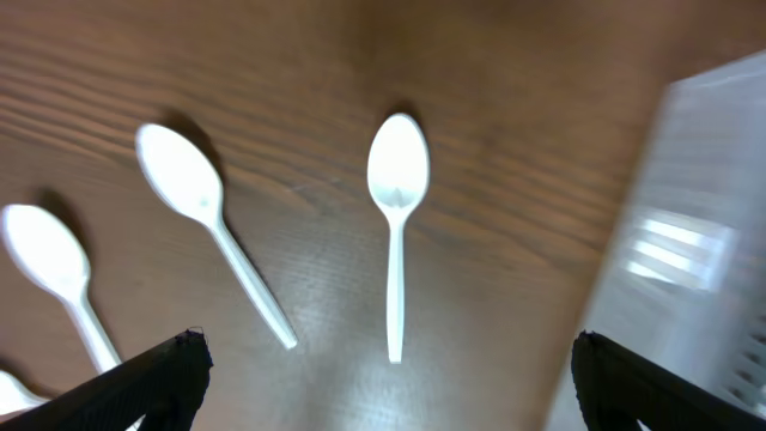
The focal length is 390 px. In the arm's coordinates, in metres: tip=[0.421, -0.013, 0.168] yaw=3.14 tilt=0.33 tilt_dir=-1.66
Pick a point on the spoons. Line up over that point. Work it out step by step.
Spoons: pixel (397, 205)
Going straight down, the gripper lands at: (377, 234)
Gap right in the image ≈ 0.013 m
Gap up in the image ≈ 0.020 m
Image right, in the arm's axes = (cos(yaw), sin(yaw)) = (cos(3.14), sin(3.14)) = (-1.000, 0.002)
Image up, in the arm's axes = (-sin(yaw), cos(yaw)) = (-0.002, -1.000)
Move = gap right × image right + gap up × image up = 0.013 × (-1.000, 0.002) + 0.020 × (-0.002, -1.000) = (-0.013, -0.020) m
New position = tip + move = (0.421, -0.013) + (-0.013, -0.020) = (0.408, -0.033) m
Length of the move = √((-0.013)² + (-0.020)²) = 0.024 m
Lined up already (within 0.02 m)? 0.024 ≥ 0.02, so no
